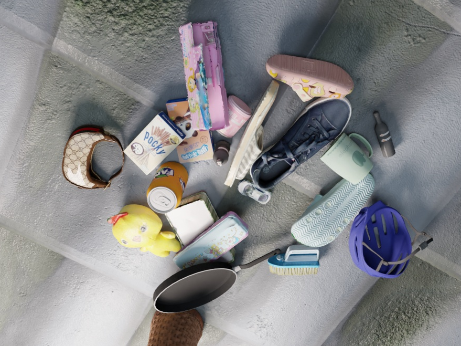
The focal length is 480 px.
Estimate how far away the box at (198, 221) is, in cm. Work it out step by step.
Edges: (192, 194), (228, 262)
True size: about 20.0 cm
Apparent size = sqrt((228 - 192)^2 + (262 - 194)^2) = 77 px
Distance = focal length * true size / apparent size = 480 * 20.0 / 77 = 124.7 cm
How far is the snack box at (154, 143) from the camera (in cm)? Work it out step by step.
Edges: (174, 123), (134, 163)
True size: about 13.4 cm
Apparent size = sqrt((174 - 134)^2 + (163 - 123)^2) = 57 px
Distance = focal length * true size / apparent size = 480 * 13.4 / 57 = 112.8 cm
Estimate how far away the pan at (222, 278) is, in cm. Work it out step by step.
Edges: (153, 299), (279, 253)
True size: about 35.3 cm
Apparent size = sqrt((279 - 153)^2 + (299 - 253)^2) = 134 px
Distance = focal length * true size / apparent size = 480 * 35.3 / 134 = 126.4 cm
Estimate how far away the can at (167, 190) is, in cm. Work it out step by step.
Edges: (180, 163), (155, 212)
True size: about 13.0 cm
Apparent size = sqrt((180 - 155)^2 + (212 - 163)^2) = 55 px
Distance = focal length * true size / apparent size = 480 * 13.0 / 55 = 113.5 cm
